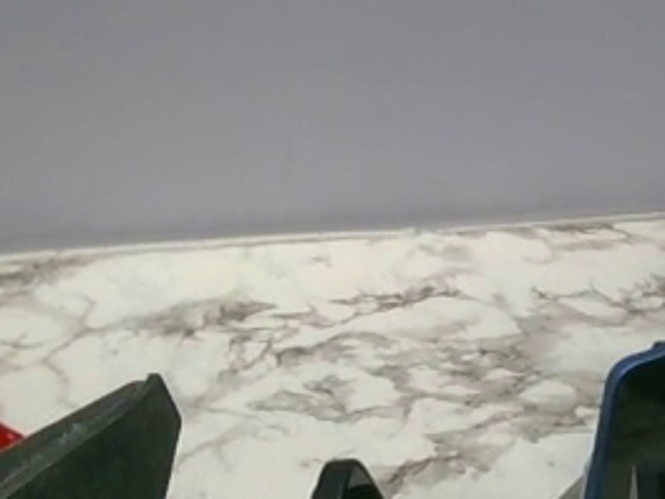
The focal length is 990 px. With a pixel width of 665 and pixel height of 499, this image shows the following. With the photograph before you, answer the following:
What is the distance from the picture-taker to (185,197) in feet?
2.493

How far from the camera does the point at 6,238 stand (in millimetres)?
744

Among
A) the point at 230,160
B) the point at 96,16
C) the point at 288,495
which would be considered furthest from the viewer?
the point at 230,160

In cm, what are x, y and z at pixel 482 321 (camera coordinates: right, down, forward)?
(11.4, 5.4, 74.0)

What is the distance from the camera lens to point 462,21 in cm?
72.7

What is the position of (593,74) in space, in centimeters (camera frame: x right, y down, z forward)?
(21.2, -14.3, 78.6)

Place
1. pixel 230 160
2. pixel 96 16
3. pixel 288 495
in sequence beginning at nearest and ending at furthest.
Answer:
pixel 288 495 → pixel 96 16 → pixel 230 160

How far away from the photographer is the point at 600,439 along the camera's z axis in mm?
466

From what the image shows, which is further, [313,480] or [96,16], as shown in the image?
[96,16]

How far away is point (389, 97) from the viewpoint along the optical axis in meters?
0.751

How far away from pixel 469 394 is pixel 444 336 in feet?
0.196

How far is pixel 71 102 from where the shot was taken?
2.272 feet

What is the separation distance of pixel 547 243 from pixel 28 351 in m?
0.417

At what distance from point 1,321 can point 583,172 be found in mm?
476

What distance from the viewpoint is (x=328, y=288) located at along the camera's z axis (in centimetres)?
75.2

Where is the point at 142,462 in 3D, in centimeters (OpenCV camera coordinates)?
(-2.6, 3.0, 14.2)

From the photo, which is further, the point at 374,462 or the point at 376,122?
the point at 376,122

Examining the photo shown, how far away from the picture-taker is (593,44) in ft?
2.521

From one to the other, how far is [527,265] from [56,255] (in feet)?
1.183

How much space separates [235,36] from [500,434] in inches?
12.71

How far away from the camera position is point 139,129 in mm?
718

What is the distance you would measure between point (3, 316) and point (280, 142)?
8.86 inches

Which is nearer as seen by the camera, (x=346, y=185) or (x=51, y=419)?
(x=51, y=419)
